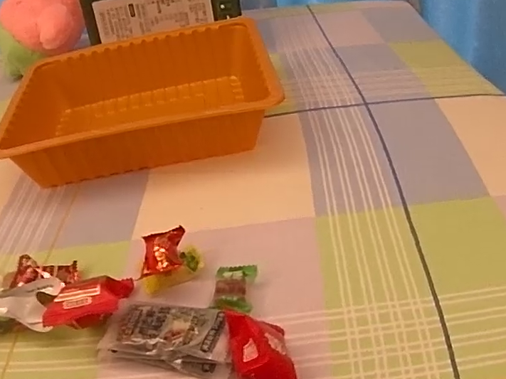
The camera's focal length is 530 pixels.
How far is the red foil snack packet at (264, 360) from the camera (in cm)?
28.3
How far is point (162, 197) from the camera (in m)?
0.461
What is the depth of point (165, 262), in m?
0.357
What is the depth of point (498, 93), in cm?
51.9
